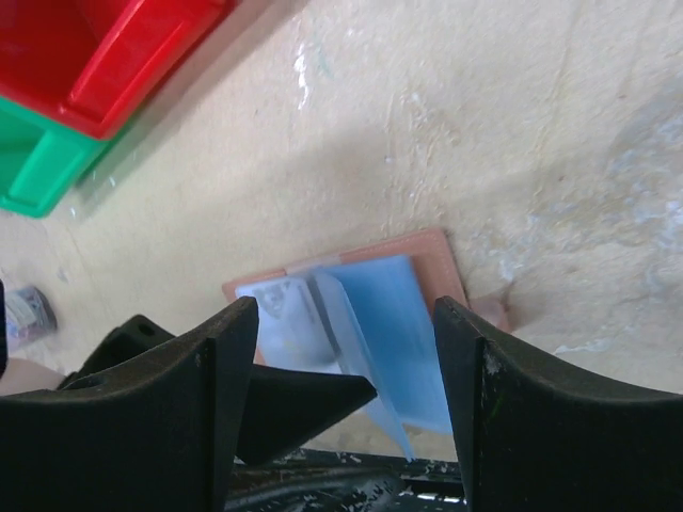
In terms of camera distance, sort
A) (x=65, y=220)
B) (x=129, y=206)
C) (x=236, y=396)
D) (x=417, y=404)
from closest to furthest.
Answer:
(x=236, y=396) < (x=417, y=404) < (x=129, y=206) < (x=65, y=220)

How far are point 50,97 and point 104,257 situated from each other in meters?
0.157

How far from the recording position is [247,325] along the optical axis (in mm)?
133

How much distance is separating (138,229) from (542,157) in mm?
278

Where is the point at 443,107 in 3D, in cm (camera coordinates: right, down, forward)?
(4.1, -6.6, 17.9)

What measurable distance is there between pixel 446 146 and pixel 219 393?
0.454 feet

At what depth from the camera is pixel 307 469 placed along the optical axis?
14.4cm

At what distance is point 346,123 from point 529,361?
151 millimetres

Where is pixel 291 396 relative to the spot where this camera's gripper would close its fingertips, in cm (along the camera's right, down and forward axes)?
(-2.6, 4.8, 4.8)

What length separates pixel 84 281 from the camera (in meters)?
0.378

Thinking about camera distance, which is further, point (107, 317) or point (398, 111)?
point (107, 317)

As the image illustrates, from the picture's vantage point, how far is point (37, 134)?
325 mm

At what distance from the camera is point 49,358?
0.481 meters

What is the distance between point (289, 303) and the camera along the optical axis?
24.9 cm

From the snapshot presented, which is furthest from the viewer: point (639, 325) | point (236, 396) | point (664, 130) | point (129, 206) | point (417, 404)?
point (129, 206)

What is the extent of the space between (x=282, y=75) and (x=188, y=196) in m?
0.109

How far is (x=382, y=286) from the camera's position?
21.8 cm

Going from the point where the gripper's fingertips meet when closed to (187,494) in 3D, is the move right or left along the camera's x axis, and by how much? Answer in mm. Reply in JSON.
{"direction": "left", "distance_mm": 32}

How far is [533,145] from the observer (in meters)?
0.168

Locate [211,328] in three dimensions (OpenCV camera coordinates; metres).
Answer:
(-0.036, 0.018, 0.111)

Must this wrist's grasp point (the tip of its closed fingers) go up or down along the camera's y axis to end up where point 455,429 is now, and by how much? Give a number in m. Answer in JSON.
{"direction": "down", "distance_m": 0.034}

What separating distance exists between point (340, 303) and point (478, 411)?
5.36 inches

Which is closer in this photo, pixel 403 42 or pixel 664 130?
pixel 664 130

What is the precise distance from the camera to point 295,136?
0.722 ft

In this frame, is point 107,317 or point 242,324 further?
point 107,317

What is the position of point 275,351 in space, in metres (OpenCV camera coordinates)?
(-0.047, 0.058, 0.271)

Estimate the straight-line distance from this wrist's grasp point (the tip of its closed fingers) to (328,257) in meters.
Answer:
0.089
